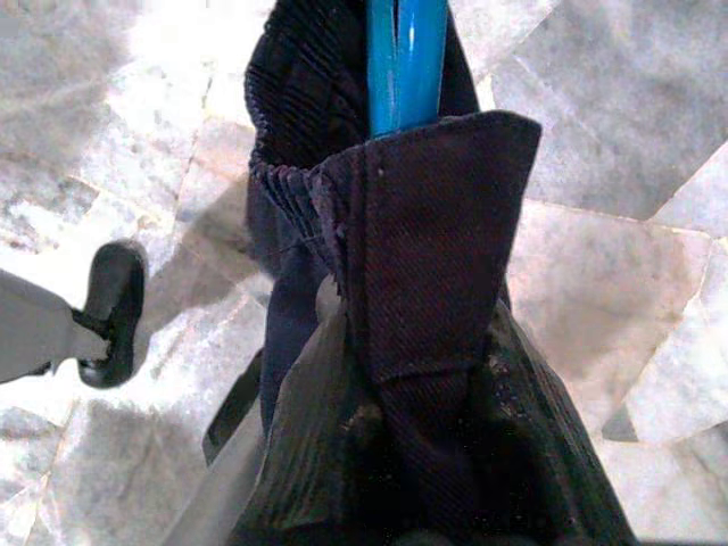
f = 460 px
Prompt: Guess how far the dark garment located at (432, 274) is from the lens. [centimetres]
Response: Its depth is about 6.1 cm.

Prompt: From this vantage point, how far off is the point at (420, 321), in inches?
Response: I'd estimate 2.4 in.

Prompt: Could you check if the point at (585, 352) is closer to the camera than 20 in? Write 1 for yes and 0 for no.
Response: 0

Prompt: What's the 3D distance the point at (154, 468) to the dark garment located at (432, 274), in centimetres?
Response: roughly 70.7 cm

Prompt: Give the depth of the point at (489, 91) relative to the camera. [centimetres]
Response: About 68.1 cm from the camera.

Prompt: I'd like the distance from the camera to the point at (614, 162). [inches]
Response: About 27.4 in.

